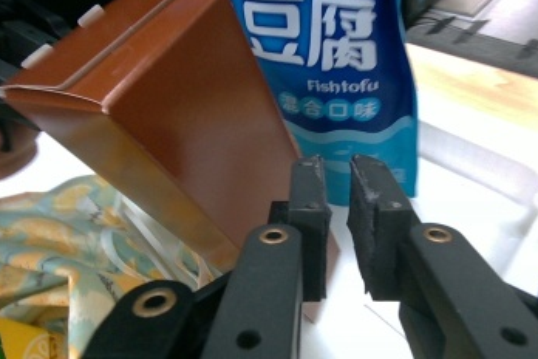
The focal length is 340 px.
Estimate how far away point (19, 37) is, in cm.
15.6
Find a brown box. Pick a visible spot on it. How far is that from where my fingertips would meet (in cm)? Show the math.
Where the fingertips would meet: pixel (342, 192), depth ≈ 11.2 cm
Brown box: pixel (144, 92), depth ≈ 8.9 cm
Ahead = object depth - fingertip depth = 8.9 - 11.2 = -2.3 cm
Right of the fingertips ≈ -5.5 cm
Down from the fingertips ≈ -2.8 cm
Total distance = √(ahead² + right² + down²) = √((-2.3)² + (-5.5)² + (-2.8)²) = 6.6 cm
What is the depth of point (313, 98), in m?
0.187
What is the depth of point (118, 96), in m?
0.084
